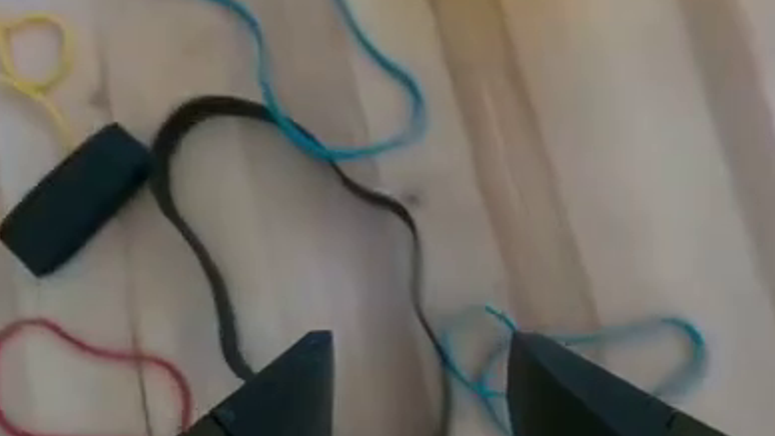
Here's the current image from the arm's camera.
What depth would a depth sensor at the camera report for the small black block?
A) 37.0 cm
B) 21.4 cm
B
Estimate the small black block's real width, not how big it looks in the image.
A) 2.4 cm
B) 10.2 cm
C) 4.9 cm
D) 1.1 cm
A
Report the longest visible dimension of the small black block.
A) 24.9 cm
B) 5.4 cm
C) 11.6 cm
B
